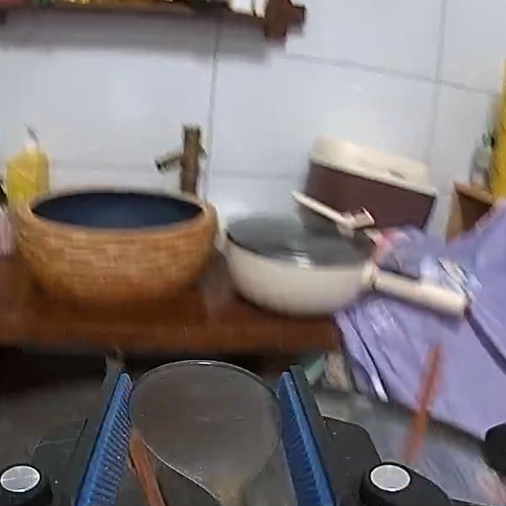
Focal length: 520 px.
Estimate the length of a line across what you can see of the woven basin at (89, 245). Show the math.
Real span ≈ 34.8 cm
Edges: (18, 247), (211, 247)
Apparent span = 211 − 18 = 193 px
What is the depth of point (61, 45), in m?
1.111
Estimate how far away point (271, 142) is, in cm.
124.0
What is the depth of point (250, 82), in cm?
119.1
